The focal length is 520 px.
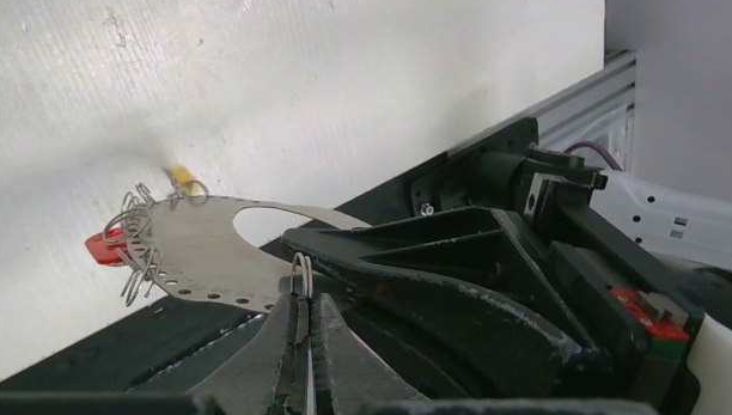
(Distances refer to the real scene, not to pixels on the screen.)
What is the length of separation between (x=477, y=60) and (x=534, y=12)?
90mm

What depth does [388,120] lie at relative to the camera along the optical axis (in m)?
0.494

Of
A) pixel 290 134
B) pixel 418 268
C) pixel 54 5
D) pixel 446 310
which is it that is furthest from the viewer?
pixel 290 134

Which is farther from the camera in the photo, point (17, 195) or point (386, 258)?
point (17, 195)

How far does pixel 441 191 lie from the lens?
0.555 meters

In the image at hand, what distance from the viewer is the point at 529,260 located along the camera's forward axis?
0.168 m

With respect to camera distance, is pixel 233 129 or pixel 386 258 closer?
pixel 386 258

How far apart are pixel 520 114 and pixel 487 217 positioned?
17.49 inches

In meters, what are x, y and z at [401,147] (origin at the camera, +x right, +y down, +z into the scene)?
(0.033, -0.057, 0.512)

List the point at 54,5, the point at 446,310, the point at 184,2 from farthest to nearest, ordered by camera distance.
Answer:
the point at 184,2
the point at 54,5
the point at 446,310

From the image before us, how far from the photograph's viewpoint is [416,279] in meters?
0.157

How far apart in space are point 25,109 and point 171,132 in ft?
0.313

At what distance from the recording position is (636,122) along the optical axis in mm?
751

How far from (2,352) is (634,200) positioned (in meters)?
0.496

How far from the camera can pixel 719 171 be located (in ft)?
2.296

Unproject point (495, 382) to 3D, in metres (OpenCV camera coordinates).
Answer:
(0.034, 0.046, 0.137)

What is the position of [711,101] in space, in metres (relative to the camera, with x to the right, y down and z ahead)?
(0.414, -0.127, 0.670)

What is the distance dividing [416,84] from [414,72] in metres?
0.012

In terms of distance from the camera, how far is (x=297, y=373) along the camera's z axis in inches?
3.44

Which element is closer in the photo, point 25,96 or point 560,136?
point 25,96

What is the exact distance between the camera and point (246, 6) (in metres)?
0.386

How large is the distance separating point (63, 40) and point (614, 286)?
0.336m

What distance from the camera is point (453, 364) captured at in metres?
0.149
